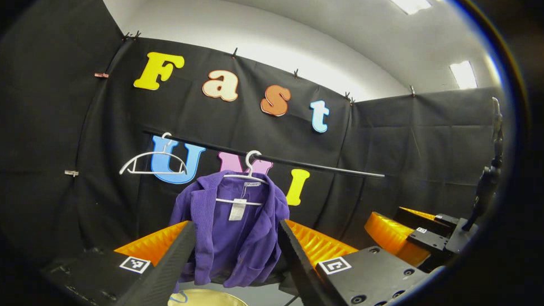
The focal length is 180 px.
Input: closest to cam between the spot at pixel <138, 44> and the spot at pixel <268, 42>?
Output: The spot at pixel <138, 44>.
Input: How much farther away does the spot at pixel <311, 117> sit than the spot at pixel <115, 169>? In metres, please.
Output: About 0.50 m.
Input: How far does the spot at pixel <202, 41> lie from the point of view of this shot? In metres, please.
Output: About 1.23 m.
Input: How much distance separates the camera from the spot at pixel <108, 73>? In metres, please.
Output: About 0.69 m.
Input: depth from camera for the spot at pixel <274, 22>
In metres, please.
Output: About 1.56 m.
